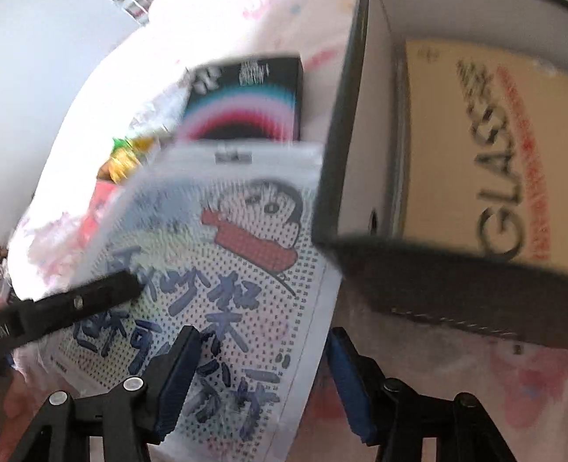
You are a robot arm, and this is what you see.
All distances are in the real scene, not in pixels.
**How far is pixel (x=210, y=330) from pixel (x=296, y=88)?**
~16.9 cm

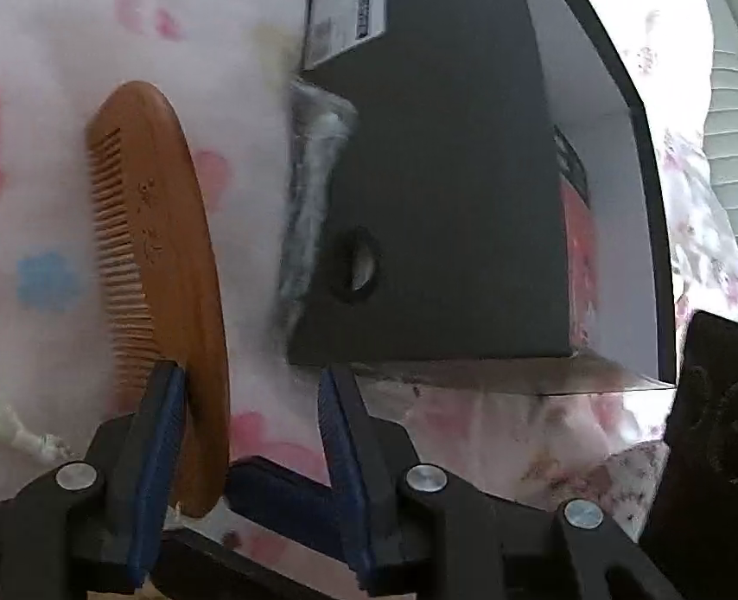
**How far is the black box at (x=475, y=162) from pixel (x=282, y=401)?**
~10.5 cm

